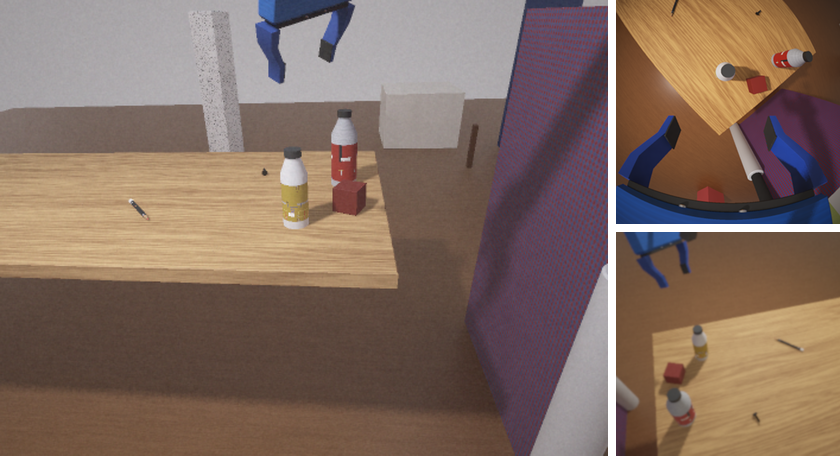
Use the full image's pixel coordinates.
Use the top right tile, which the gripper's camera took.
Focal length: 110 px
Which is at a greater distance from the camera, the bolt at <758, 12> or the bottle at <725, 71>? the bolt
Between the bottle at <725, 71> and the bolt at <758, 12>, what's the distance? 30.7 cm
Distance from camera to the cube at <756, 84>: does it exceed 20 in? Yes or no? no
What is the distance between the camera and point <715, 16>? 28.8 cm
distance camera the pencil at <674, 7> 24.4 cm
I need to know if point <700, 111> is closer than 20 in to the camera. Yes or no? yes
